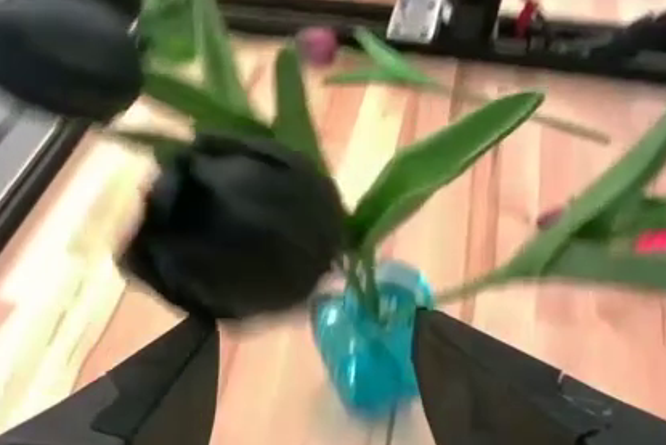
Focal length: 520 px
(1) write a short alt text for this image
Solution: black gripper fingers on either side of a small blue vase, with dark blooms and green leaves on a wooden surface.
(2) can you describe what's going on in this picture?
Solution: a blurry close-up shows dark flowers with long green leaves in front of a small shiny blue vase on a wooden surface. two black gripper fingers reach in from the bottom, one on each side of the vase. more stems and leaves are lying around on the wood, and there's a dark frame or rail along the back.
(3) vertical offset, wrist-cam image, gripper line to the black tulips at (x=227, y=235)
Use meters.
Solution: 0.020m up.
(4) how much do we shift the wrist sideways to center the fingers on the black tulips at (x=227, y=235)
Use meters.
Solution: 0.019m to the left.
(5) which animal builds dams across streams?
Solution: beavers do, using branches, mud and stones.
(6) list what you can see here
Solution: dark flowers, green leaves and stems, a blue vase, black gripper fingers, a wooden surface, a dark rail and a bit of something red.
